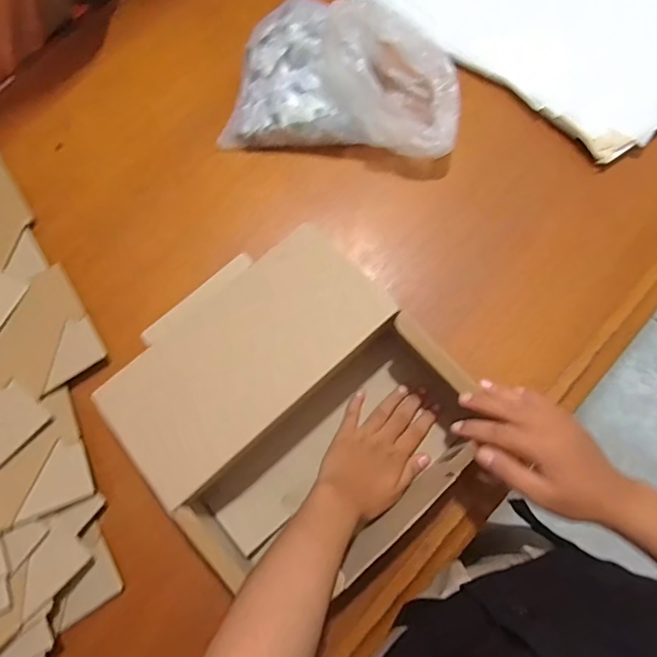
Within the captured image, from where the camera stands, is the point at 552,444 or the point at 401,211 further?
the point at 401,211

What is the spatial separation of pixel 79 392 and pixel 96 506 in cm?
12.0

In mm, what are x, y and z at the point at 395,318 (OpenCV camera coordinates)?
(63, -10, 459)

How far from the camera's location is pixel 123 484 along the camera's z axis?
523 mm

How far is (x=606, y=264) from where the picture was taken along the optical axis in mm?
571

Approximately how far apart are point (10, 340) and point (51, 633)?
0.294 m

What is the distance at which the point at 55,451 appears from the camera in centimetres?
50.8

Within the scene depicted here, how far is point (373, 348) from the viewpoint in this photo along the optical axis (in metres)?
0.541

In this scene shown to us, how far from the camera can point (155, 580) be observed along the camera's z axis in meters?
0.518

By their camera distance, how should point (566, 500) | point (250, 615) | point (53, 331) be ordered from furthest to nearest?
point (53, 331) → point (566, 500) → point (250, 615)

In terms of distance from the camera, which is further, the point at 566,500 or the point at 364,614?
the point at 364,614

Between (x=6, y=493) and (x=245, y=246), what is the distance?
35.0 cm

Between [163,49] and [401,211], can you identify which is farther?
[163,49]

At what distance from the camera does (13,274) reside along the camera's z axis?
1.831 feet

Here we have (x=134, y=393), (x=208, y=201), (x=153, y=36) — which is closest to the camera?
(x=134, y=393)

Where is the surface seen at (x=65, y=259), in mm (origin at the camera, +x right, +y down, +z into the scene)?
(-301, -79, 567)

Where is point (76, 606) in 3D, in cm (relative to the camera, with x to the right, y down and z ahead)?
(-24.6, 27.2, 48.5)

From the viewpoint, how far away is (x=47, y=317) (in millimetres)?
542

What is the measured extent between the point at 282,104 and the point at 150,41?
24.9 cm

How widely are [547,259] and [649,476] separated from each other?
0.963 m

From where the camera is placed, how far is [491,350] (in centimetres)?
54.0

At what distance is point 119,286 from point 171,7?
410 millimetres

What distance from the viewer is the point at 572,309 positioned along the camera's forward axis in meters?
0.550
